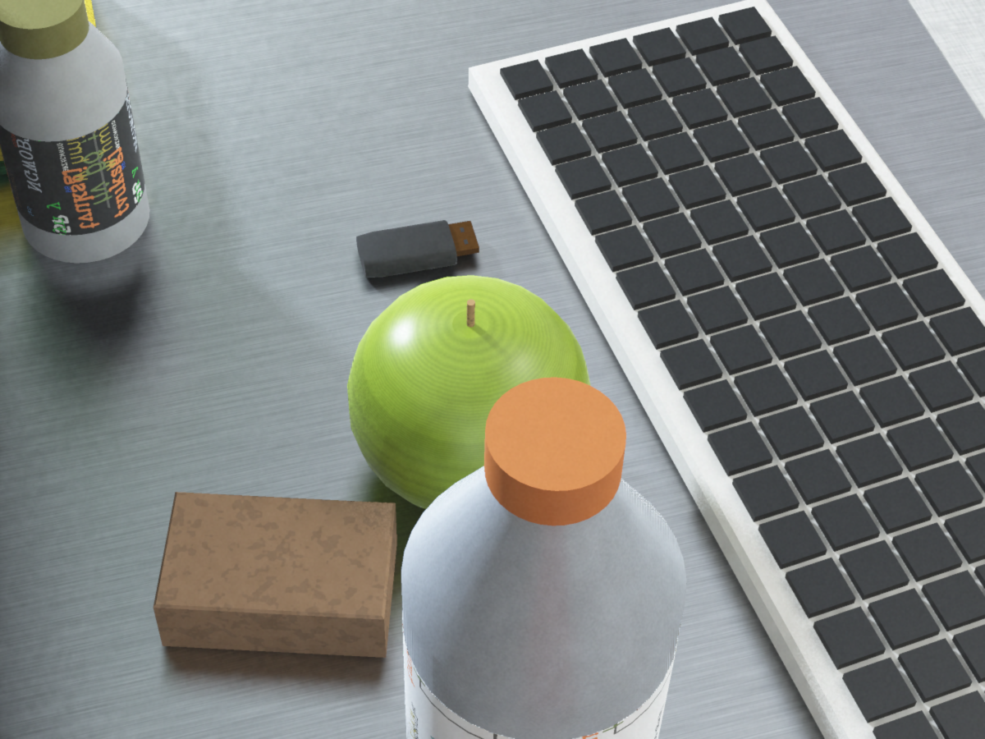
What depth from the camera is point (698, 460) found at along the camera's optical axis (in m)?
0.59

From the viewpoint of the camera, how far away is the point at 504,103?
0.69 metres

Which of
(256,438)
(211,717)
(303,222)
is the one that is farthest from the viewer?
(303,222)

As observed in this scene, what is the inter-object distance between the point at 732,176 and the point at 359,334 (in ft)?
0.50

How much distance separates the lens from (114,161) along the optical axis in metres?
0.63

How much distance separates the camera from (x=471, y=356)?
21.32 inches

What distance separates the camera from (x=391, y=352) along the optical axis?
0.55m

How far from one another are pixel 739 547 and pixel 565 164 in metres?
0.17

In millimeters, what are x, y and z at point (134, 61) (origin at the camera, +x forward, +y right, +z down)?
(725, -145, -125)

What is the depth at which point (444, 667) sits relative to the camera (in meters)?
0.41

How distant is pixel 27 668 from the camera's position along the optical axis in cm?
55.2

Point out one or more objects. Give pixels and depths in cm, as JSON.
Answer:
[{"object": "box", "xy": [277, 575], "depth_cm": 54.6}]

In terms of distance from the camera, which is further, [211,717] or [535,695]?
[211,717]

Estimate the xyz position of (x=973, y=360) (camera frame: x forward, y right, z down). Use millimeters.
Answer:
(615, 165, -3)

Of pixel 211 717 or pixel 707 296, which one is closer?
pixel 211 717

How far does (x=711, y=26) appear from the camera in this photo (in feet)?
2.36

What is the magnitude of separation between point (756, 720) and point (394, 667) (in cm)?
11.2

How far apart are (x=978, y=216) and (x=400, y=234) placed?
0.722 ft
